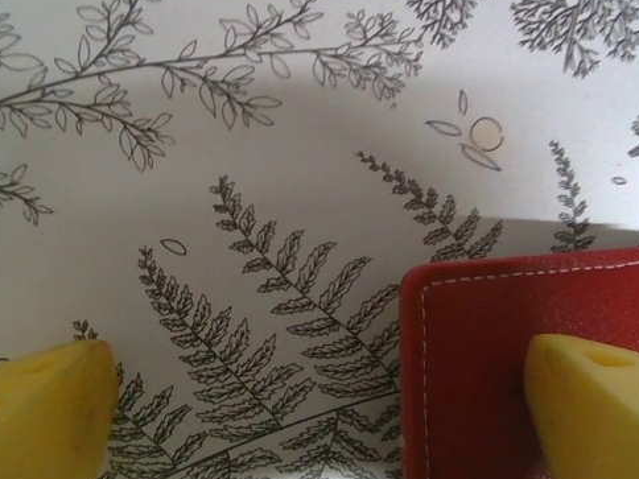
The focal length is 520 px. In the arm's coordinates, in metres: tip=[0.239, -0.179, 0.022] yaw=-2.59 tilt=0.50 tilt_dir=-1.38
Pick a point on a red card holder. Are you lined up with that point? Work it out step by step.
Red card holder: pixel (473, 316)
Where the gripper would land: (312, 343)
Gap right in the image ≈ 0.030 m
Gap up in the image ≈ 0.006 m
Image right, in the arm's axes = (cos(yaw), sin(yaw)) = (cos(-2.59), sin(-2.59)) = (-0.852, -0.524)
Image up, in the arm's axes = (-sin(yaw), cos(yaw)) = (0.524, -0.852)
Move = gap right · image right + gap up · image up = 0.030 · (-0.852, -0.524) + 0.006 · (0.524, -0.852) = (-0.022, -0.021) m
Target = tip + move = (0.239, -0.179) + (-0.022, -0.021) = (0.217, -0.200) m
Distance to move = √((-0.022)² + (-0.021)²) = 0.030 m
Lined up (within 0.02 m)? 0.030 ≥ 0.02, so no
